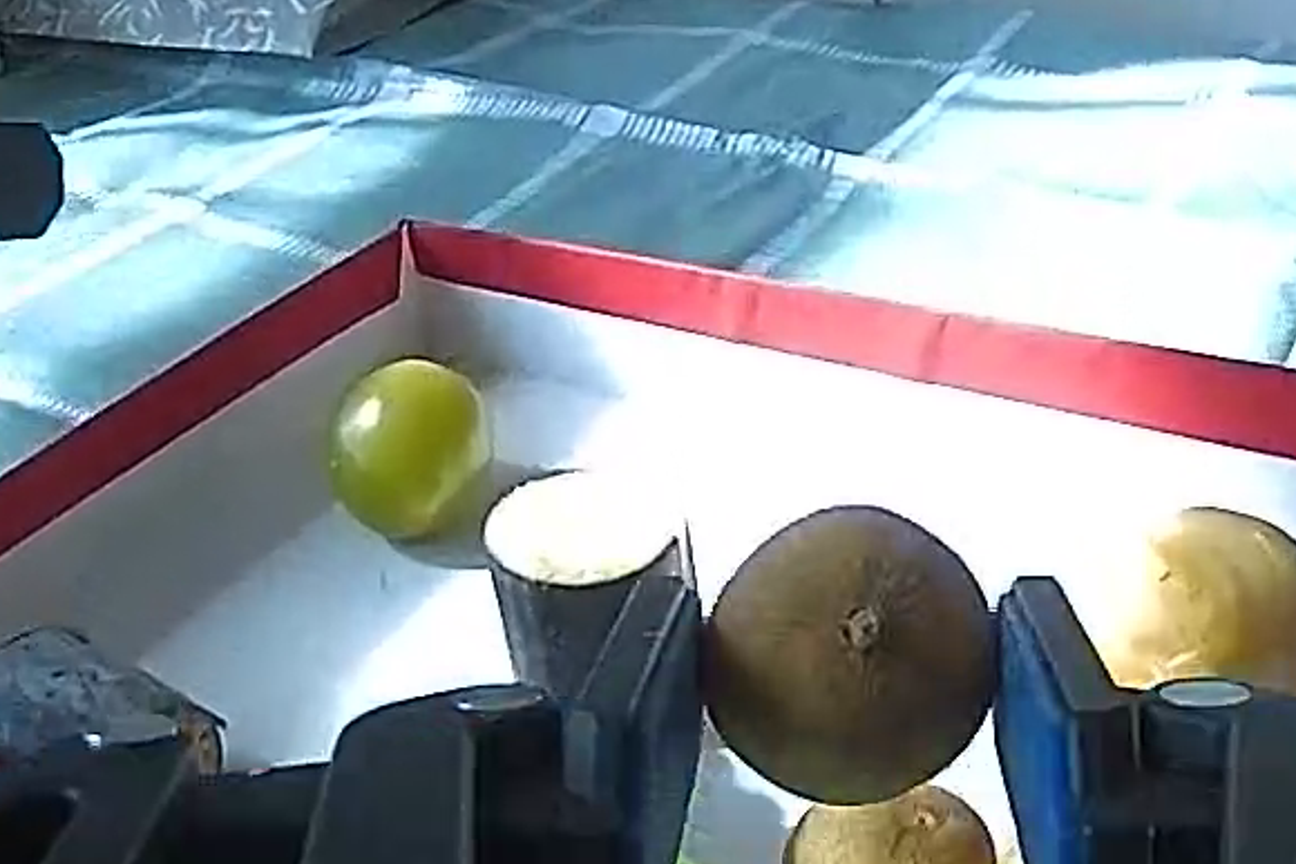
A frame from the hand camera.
<question>the brown round fruit at 854,641 broader than 4 centimeters</question>
<answer>No.</answer>
